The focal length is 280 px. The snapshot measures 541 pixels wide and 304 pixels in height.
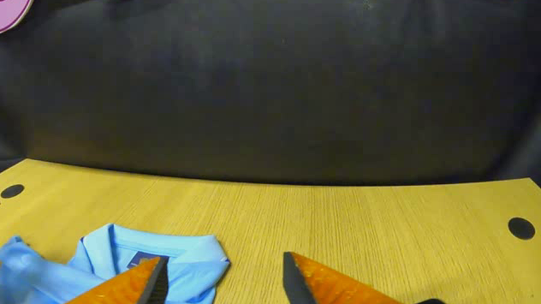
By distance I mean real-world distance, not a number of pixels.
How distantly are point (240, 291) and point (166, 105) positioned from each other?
285 mm

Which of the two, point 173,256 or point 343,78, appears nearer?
point 173,256

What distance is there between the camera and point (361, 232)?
306 millimetres

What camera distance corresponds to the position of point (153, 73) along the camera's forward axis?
331mm

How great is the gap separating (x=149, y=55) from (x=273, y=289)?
1.148 feet

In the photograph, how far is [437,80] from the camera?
308mm

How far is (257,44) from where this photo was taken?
309mm

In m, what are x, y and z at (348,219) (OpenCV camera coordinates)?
(0.102, 0.097, 0.330)

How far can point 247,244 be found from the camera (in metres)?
0.294

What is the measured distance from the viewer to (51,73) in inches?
12.66

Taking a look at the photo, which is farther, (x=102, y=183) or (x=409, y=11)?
(x=102, y=183)

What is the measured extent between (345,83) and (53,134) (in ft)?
1.657

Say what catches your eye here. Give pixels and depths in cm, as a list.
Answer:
- black cloth wall [234, 91]: 34.1 cm
- wooden table [414, 228]: 30.2 cm

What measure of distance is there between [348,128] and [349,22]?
0.513 feet

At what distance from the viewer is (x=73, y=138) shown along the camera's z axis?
393mm

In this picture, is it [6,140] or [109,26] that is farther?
[6,140]

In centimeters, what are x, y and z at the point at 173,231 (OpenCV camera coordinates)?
(-11.7, 11.4, 31.1)

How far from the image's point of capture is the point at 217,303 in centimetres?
21.4
